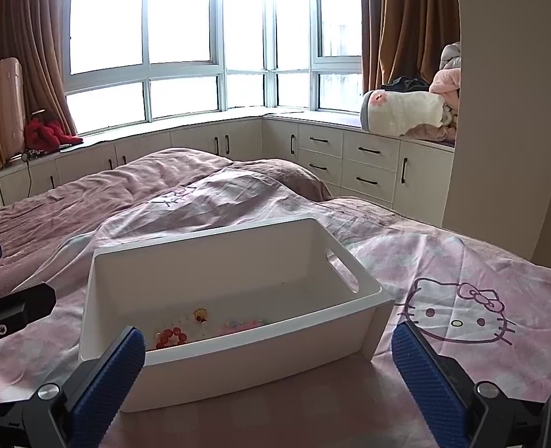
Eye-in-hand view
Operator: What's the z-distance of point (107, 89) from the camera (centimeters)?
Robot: I'd say 187.4 cm.
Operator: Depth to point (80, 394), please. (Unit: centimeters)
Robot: It's about 6.4 cm away.
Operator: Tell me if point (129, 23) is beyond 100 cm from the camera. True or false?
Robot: true
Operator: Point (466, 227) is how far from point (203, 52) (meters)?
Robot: Just about 2.364 m.
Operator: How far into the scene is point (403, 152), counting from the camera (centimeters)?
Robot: About 139.5 cm.
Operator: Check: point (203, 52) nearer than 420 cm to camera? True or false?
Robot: true
